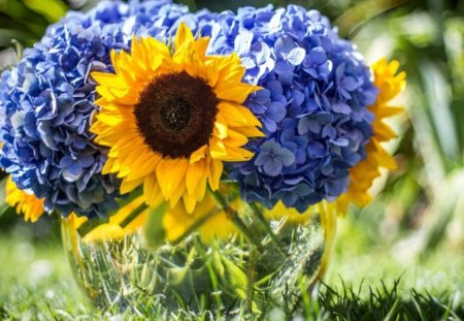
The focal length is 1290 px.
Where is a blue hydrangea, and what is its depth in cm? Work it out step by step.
Pixel: (297, 102)
Endpoints: (278, 9), (318, 201)
Size in the image = √((318 - 278)² + (201 - 9)²) = 196 px
Actual size ≈ 15.4 cm
Depth = focal length × actual size / size in the image = 1290 × 15.4 / 196 = 101.4 cm
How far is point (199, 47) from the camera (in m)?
0.99
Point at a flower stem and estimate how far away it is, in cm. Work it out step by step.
Pixel: (235, 218)
Endpoints: (211, 190), (259, 246)
Size in the image = √((259 - 211)² + (246 - 190)²) = 74 px
Actual size ≈ 5.8 cm
Depth = focal length × actual size / size in the image = 1290 × 5.8 / 74 = 101.1 cm
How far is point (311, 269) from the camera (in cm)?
108.5
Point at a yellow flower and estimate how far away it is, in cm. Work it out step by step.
Pixel: (172, 119)
Endpoints: (156, 205), (185, 26)
Size in the image = √((185 - 156)² + (205 - 26)²) = 181 px
Actual size ≈ 13.9 cm
Depth = focal length × actual size / size in the image = 1290 × 13.9 / 181 = 99.1 cm
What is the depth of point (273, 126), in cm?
98.9
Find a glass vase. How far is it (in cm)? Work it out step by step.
Pixel: (206, 262)
Endpoints: (74, 275), (330, 250)
Size in the image = √((330 - 74)² + (275 - 250)²) = 257 px
Actual size ≈ 20.6 cm
Depth = focal length × actual size / size in the image = 1290 × 20.6 / 257 = 103.4 cm
